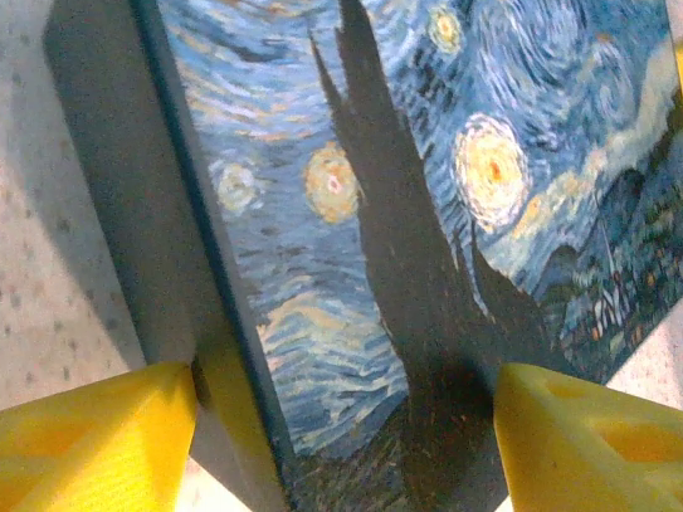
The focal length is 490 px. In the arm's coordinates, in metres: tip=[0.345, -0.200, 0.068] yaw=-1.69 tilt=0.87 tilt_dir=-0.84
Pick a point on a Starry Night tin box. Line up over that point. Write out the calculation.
Starry Night tin box: at (379, 135)
Going straight down, the gripper lands at: (342, 389)
Offset right in the picture ≈ -0.008 m (measured in the arm's xy plane; from this camera angle, the point appears right of the landing spot)
Offset up in the picture ≈ 0.044 m
Picture right, in the arm's axes = (cos(yaw), sin(yaw)) = (cos(-1.69), sin(-1.69)) = (-0.119, -0.993)
Picture up, in the arm's axes = (-sin(yaw), cos(yaw)) = (0.993, -0.119)
Move = offset right * picture right + offset up * picture up = -0.008 * (-0.119, -0.993) + 0.044 * (0.993, -0.119) = (0.045, 0.003) m
Target = tip + move = (0.345, -0.200) + (0.045, 0.003) = (0.390, -0.197) m
Length of the move = sqrt(0.045^2 + 0.003^2) = 0.045 m
Lined up already (within 0.02 m)? 0.045 >= 0.02, so no
